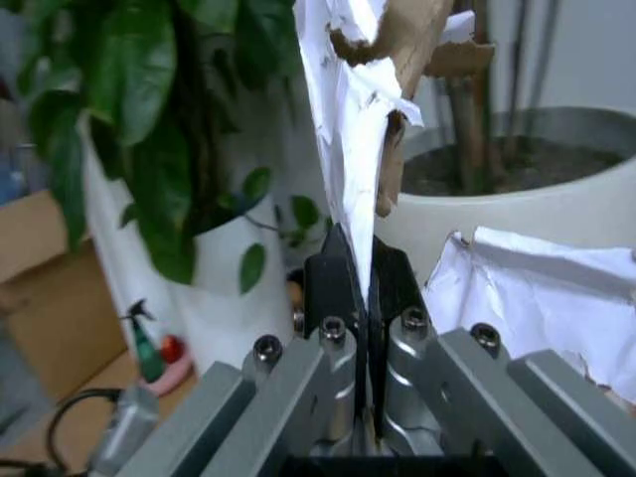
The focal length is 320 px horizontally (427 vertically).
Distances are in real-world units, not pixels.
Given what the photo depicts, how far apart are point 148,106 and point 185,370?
0.779 meters

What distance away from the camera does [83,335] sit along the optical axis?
3.919ft

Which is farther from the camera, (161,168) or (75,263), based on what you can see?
(75,263)

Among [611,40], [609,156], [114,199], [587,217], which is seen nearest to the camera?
[587,217]

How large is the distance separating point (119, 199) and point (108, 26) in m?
0.606

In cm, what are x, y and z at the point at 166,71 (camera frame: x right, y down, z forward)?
(-25.6, -21.7, 54.5)

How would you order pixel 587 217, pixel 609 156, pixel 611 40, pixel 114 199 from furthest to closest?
pixel 114 199 > pixel 611 40 > pixel 609 156 > pixel 587 217

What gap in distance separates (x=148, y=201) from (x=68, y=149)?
0.172 meters

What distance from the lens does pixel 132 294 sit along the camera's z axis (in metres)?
1.144

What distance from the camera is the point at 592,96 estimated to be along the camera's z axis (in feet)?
2.248

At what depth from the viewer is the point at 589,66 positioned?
2.218ft

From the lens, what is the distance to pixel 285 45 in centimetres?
70.9

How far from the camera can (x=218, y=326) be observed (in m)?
0.901

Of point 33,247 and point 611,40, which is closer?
point 611,40

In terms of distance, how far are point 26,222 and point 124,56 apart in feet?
2.718

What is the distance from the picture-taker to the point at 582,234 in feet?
1.118

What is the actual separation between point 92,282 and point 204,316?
0.615 meters

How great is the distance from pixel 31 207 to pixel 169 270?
2.229 feet

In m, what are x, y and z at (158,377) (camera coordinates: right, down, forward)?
(-0.560, 0.362, 1.133)

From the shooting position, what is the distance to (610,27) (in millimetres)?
643

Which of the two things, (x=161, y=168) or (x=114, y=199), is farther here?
(x=114, y=199)

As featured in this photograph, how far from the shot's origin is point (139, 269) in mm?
1124

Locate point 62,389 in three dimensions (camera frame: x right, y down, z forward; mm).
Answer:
(-923, 403, 1152)
